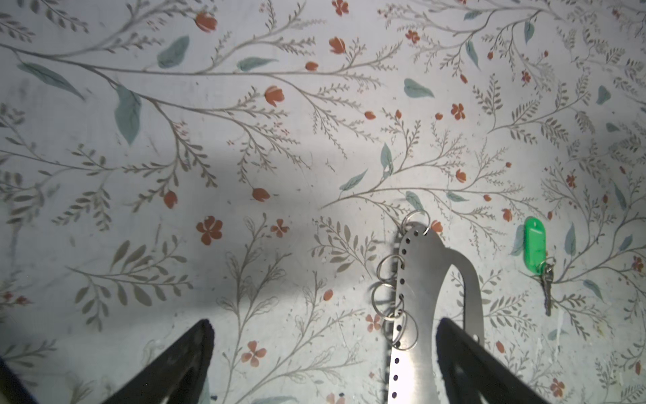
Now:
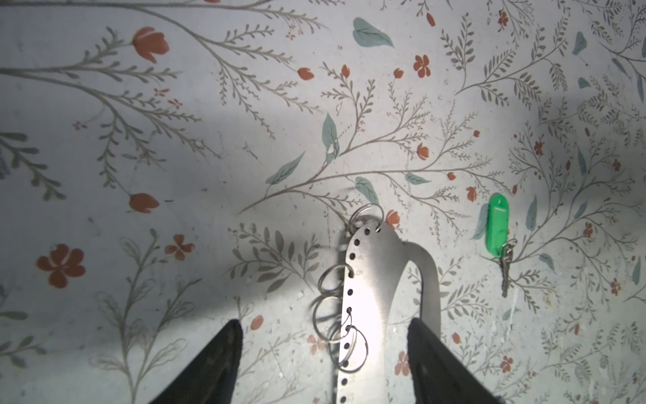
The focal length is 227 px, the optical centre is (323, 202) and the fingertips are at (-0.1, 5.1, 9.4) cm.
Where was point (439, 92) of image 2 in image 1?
[473, 131]
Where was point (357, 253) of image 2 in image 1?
[408, 249]
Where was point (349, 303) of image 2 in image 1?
[401, 290]
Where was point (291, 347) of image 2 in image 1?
[353, 322]
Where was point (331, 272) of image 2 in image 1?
[386, 263]
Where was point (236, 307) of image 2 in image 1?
[314, 279]
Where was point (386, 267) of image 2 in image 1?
[431, 266]
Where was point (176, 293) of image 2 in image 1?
[274, 261]
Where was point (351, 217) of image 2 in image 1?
[402, 221]
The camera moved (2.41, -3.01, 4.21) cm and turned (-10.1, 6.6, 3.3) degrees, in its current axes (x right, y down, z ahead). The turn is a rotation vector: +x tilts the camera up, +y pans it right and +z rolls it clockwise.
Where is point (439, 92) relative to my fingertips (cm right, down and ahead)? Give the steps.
In image 1: (473, 131)
Lens distortion: small
Without the rotation = (473, 131) rotated by (10.1, -6.6, -3.3) degrees = (442, 83)
Disparity in y = 83 - 92 = -9 px, too small to triangulate
Estimated depth: about 17.5 cm
Right of the camera: about 9.0 cm
Down from the camera: about -7.9 cm
Offset = (right, down, depth) - fingertips = (9.0, -7.9, 17.5) - (-0.1, 5.1, 9.4) = (9.1, -13.0, 8.1) cm
Between the fingers? no
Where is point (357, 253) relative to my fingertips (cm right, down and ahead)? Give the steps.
In image 1: (408, 249)
Lens distortion: small
Without the rotation = (408, 249) rotated by (10.1, -6.6, -3.3) degrees = (379, 203)
Disparity in y = 203 - 253 = -50 px
Pixels from centre = 203 - 202 = 1 px
Depth = (focal length * move down - pixels from centre * move ahead) / disparity = (227 * (-3.01) - 1 * 4.21) / (-50) = (-683.27 - 4.21) / (-50) = -687.48 / (-50) = 13.7 cm
Right of the camera: about 2.1 cm
Down from the camera: about 2.9 cm
Offset = (right, down, depth) - fingertips = (2.1, 2.9, 13.7) - (-0.1, 5.1, 9.4) = (2.2, -2.2, 4.3) cm
Between the fingers? no
